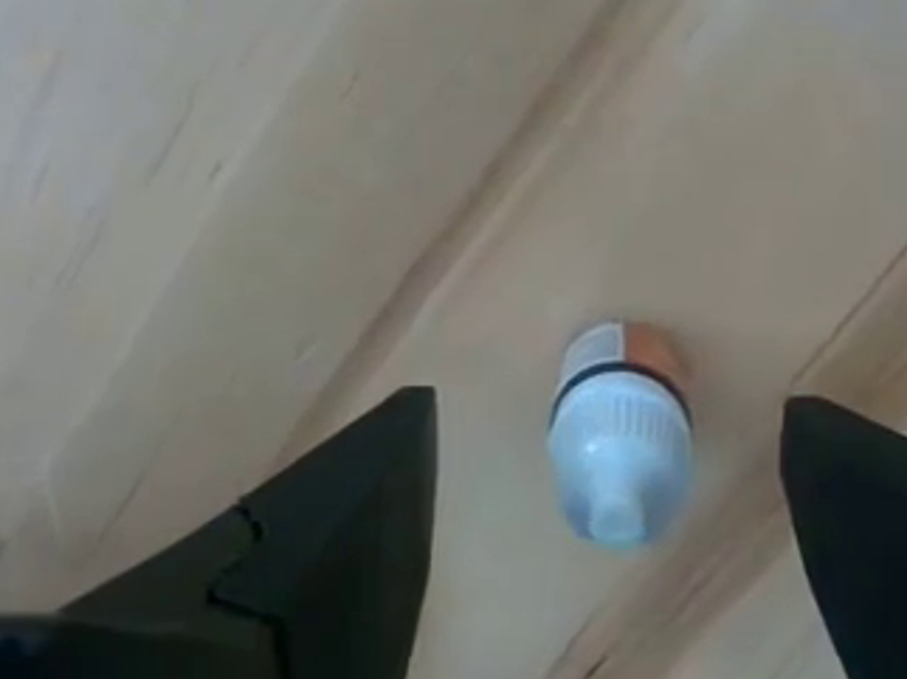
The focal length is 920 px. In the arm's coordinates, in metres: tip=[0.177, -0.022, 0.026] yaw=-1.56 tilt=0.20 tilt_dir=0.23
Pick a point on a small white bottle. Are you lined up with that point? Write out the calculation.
Small white bottle: at (618, 432)
Spot straight below the gripper: (612, 422)
Gap right in the image ≈ 0.001 m
Gap up in the image ≈ -0.002 m
Image right, in the arm's axes = (cos(yaw), sin(yaw)) = (cos(-1.56), sin(-1.56)) = (0.011, -1.000)
Image up, in the arm's axes = (-sin(yaw), cos(yaw)) = (1.000, 0.011)
Move = gap right · image right + gap up · image up = 0.001 · (0.011, -1.000) + (-0.002) · (1.000, 0.011) = (-0.002, -0.001) m
Goal = tip + move = (0.177, -0.022) + (-0.002, -0.001) = (0.175, -0.023) m
Length of the move = √((-0.002)² + (-0.001)²) = 0.002 m
Lined up (within 0.02 m)? 0.002 < 0.02, so yes
